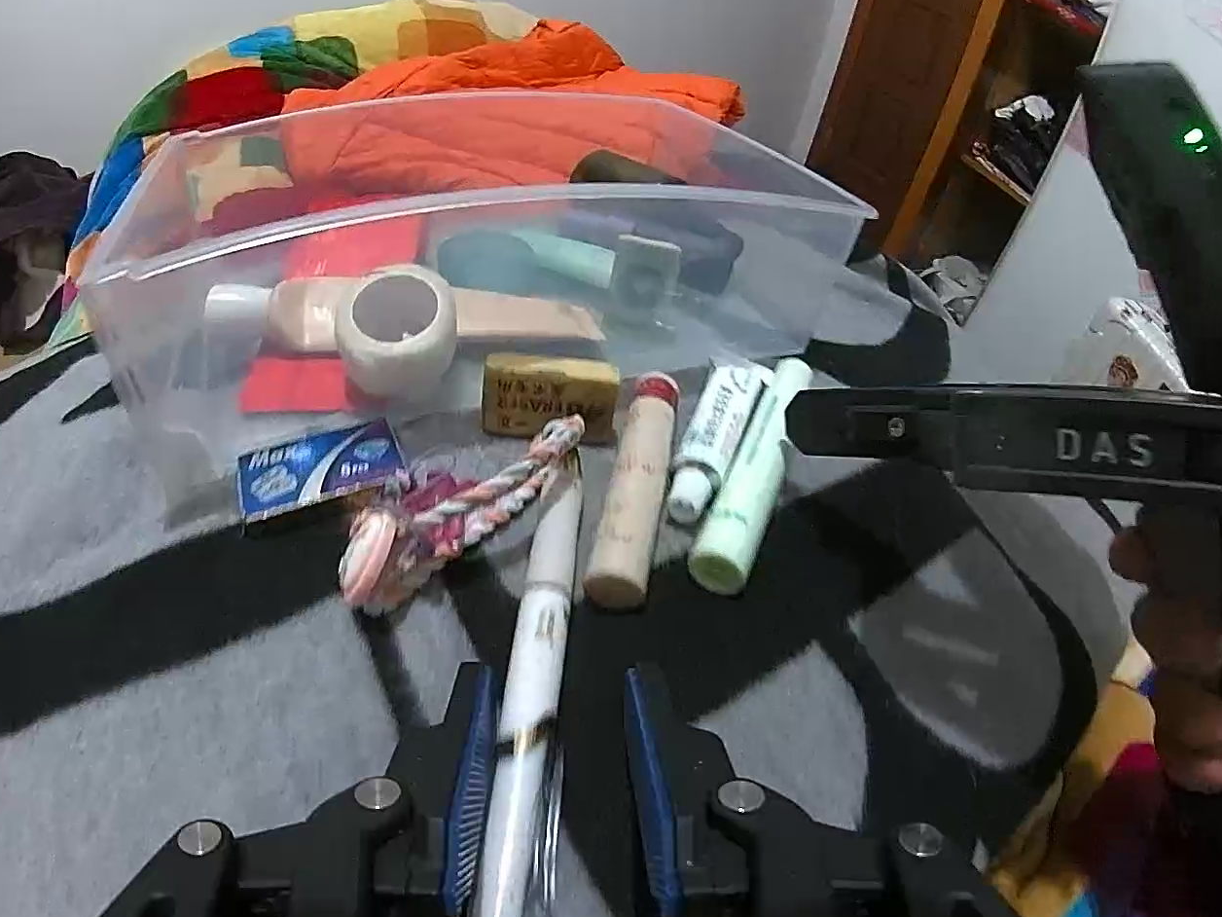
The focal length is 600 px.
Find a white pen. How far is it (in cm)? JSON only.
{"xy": [534, 673], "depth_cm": 11.6}
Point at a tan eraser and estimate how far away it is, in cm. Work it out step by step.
Location: (549, 390)
Endpoints: (482, 394), (616, 403)
Size in the image = √((616 - 482)² + (403 - 394)²) = 134 px
Physical size ≈ 4.0 cm
Distance = focal length × physical size / size in the image = 600 × 4.0 / 134 = 17.9 cm
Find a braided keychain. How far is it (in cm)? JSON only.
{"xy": [447, 517], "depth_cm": 14.3}
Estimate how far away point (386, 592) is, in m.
0.134
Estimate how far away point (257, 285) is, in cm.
12.2
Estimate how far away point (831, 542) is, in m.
0.168
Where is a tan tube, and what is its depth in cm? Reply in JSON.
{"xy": [636, 497], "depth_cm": 15.2}
